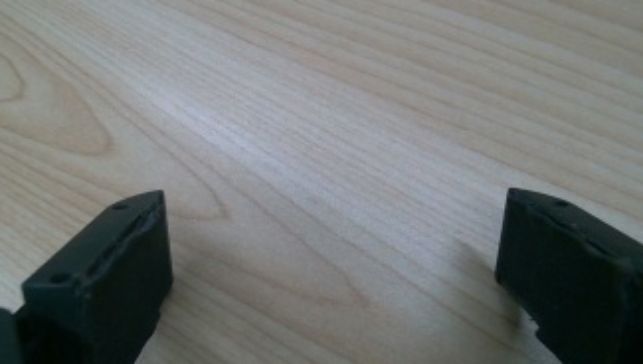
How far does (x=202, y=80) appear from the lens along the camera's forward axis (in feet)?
0.433

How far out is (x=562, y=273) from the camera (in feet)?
0.235

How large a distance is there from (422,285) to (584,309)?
4.0 centimetres

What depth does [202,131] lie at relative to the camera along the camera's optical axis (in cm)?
12.3

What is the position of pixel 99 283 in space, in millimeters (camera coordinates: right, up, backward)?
(-31, -14, -58)

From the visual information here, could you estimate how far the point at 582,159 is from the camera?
12.5cm

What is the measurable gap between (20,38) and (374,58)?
0.385 ft

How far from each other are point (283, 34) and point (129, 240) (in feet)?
0.320

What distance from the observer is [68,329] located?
0.056 m

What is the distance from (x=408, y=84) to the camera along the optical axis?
0.136 meters

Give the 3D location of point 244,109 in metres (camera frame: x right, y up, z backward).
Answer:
(-0.023, 0.022, -0.127)

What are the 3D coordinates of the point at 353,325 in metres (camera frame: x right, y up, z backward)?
(0.007, -0.033, -0.099)

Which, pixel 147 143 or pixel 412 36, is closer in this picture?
pixel 147 143

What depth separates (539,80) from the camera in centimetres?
13.9

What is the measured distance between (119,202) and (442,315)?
7.5 centimetres

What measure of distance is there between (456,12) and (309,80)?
0.061 meters

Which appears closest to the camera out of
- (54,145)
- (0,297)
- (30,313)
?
(30,313)

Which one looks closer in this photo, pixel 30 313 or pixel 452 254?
pixel 30 313

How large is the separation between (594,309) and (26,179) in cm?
13.1

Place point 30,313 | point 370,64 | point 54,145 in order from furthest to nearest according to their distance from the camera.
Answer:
point 370,64 → point 54,145 → point 30,313

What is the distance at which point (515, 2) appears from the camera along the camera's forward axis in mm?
157

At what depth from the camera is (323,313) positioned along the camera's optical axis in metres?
0.100
